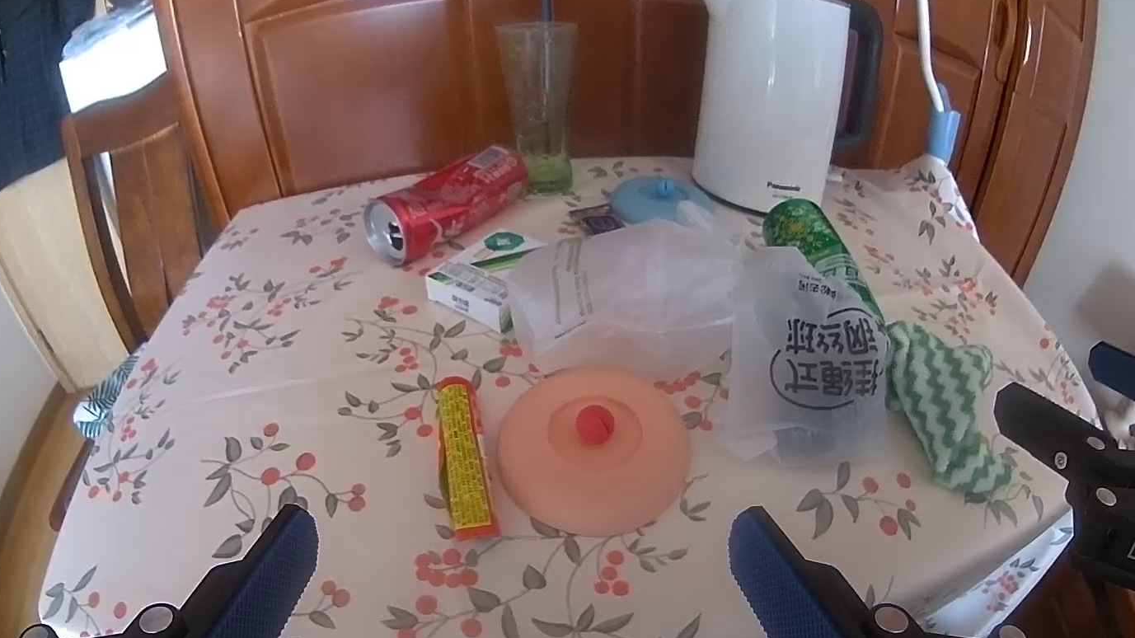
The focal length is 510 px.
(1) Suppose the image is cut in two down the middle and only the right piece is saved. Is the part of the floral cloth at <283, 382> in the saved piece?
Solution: No
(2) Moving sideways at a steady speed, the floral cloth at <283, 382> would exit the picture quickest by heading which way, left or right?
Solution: Left
